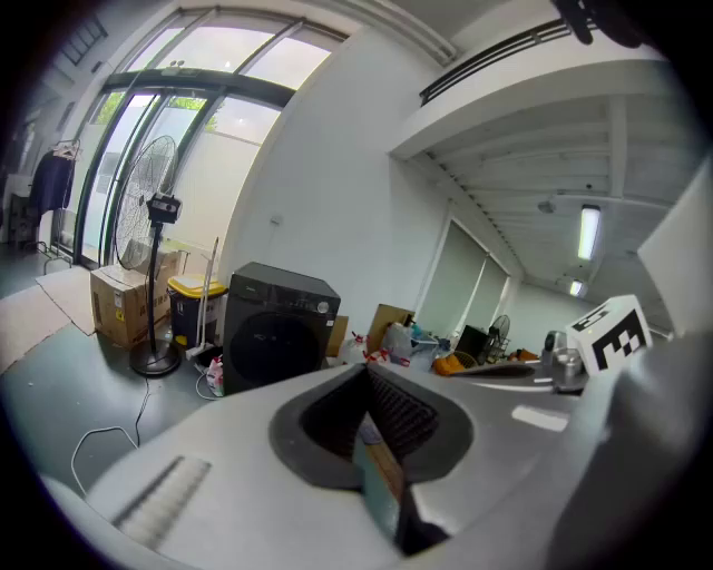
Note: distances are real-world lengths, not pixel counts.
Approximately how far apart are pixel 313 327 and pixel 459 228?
2.737 metres

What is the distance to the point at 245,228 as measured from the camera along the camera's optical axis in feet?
3.958

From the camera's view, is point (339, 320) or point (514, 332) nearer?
point (339, 320)

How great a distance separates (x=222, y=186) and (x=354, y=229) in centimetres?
140.1

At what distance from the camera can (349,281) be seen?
5.633ft

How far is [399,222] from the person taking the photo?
180.4cm

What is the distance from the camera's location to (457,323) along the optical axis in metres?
3.137

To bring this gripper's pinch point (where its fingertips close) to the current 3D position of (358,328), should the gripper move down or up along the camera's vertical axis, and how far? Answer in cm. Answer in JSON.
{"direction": "down", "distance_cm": 46.4}

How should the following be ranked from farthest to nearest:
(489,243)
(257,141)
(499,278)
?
(499,278) → (489,243) → (257,141)

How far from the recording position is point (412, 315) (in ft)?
6.983

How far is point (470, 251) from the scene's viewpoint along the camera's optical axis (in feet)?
9.025

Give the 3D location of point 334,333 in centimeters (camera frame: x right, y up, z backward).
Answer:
(-26.8, -52.0, -172.4)

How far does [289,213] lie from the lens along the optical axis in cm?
132.8

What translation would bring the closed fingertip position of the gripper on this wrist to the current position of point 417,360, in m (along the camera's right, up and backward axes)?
(0.610, -0.769, -1.567)

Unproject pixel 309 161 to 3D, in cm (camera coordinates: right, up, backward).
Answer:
(-45.5, 109.7, -126.9)

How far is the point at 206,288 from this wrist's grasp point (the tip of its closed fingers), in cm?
125.4

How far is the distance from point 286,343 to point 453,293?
286.7 cm

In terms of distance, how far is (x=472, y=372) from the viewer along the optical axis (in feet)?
0.542

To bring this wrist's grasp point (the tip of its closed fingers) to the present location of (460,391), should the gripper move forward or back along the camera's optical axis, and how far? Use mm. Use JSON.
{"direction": "back", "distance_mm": 46}

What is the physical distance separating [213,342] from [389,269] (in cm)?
189.6

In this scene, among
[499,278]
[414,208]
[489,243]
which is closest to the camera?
[414,208]

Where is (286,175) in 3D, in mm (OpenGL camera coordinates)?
(-632, 944, -1231)

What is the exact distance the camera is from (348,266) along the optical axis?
167.6 centimetres

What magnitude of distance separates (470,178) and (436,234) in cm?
87.5

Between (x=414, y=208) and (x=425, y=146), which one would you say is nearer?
(x=425, y=146)

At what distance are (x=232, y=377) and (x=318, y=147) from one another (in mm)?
1901

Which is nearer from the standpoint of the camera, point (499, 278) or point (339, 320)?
point (339, 320)
